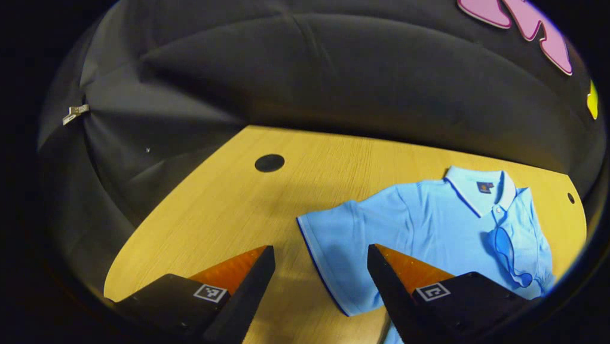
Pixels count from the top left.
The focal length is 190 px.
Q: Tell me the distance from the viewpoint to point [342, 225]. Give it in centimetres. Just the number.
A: 23.2
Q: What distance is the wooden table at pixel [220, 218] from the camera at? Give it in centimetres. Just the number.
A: 25.0
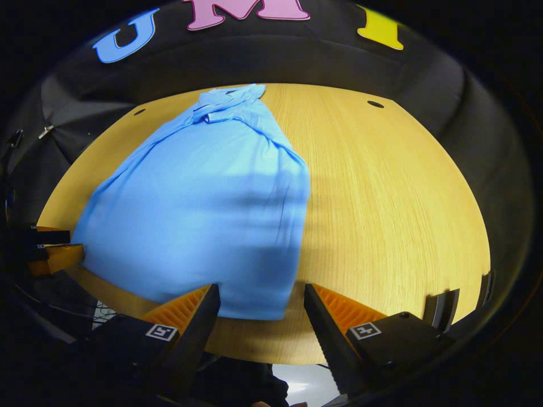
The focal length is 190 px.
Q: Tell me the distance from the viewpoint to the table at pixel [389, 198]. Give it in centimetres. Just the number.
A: 19.6
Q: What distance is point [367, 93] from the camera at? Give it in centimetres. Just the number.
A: 49.3
